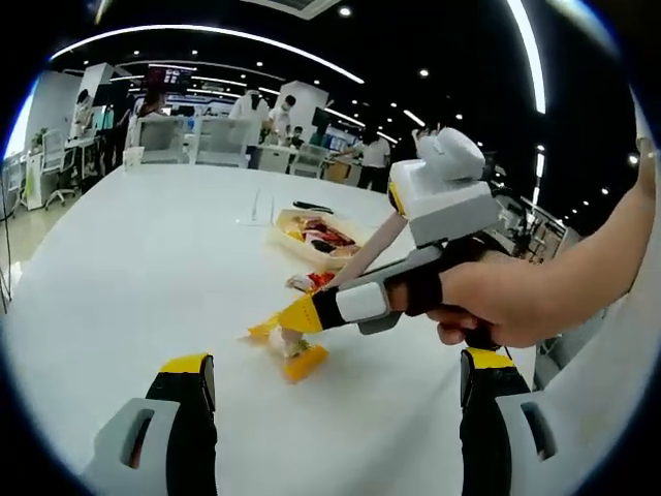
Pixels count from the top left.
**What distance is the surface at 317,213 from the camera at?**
50.9 cm

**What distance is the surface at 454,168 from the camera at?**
11.5 cm

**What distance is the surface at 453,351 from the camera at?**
26.3 cm

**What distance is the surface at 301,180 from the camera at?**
98.9 cm

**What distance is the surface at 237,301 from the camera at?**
23.4 cm

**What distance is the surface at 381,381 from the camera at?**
19.6 cm

